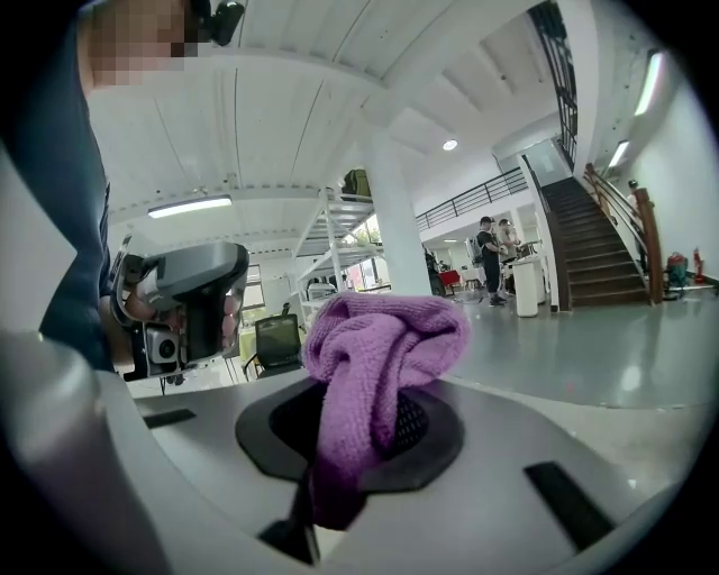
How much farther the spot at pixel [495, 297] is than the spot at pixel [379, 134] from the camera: 1.38 meters.
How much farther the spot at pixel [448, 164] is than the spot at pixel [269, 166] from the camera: 3.90 meters.
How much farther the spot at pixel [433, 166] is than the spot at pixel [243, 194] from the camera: 3.97 meters.
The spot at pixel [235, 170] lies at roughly 1.67 meters from the camera.
